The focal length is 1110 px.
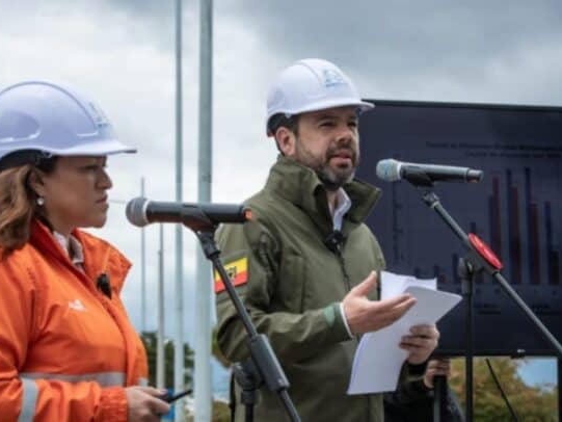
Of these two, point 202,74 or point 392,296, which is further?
point 202,74

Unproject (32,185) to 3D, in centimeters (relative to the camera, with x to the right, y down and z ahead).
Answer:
(-70, -7, 313)

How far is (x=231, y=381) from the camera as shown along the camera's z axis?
4.13 meters

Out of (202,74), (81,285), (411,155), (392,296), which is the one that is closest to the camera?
(81,285)

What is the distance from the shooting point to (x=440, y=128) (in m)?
5.86

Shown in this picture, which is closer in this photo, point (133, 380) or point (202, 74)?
point (133, 380)

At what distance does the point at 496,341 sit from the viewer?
19.1 feet

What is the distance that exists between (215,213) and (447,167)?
53.3 inches

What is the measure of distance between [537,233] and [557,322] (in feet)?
1.61

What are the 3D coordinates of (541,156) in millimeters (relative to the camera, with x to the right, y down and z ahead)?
(1413, -296, 6042)

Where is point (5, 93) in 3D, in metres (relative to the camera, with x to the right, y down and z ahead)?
(-0.82, -0.35, 3.29)

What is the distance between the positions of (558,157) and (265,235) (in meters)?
2.56

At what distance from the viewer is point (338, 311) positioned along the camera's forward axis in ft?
12.3

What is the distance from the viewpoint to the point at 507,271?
6.01m

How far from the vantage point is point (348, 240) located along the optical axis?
172 inches

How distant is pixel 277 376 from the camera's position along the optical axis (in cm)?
311

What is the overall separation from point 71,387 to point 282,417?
117 centimetres

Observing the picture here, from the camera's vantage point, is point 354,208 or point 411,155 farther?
point 411,155

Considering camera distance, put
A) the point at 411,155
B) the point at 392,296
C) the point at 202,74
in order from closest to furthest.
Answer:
1. the point at 392,296
2. the point at 411,155
3. the point at 202,74

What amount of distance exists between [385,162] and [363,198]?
200mm

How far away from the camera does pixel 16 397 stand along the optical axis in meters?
2.80

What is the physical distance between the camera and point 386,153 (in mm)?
5720

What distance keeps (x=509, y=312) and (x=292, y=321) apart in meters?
2.36
